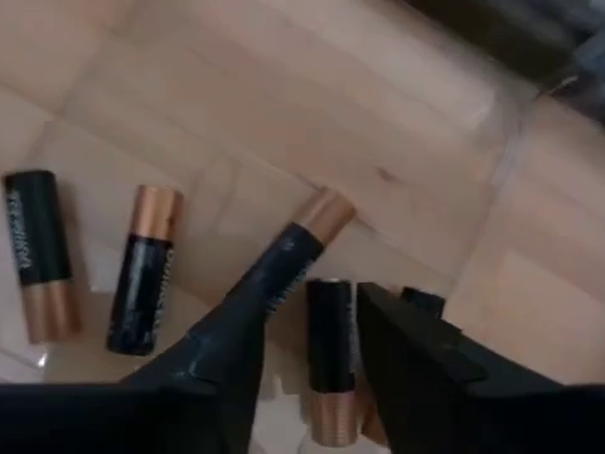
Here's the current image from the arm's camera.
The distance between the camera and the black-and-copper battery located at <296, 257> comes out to 0.121 m.
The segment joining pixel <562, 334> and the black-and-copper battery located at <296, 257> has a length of 0.104 m.
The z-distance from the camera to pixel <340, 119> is 0.145 m.
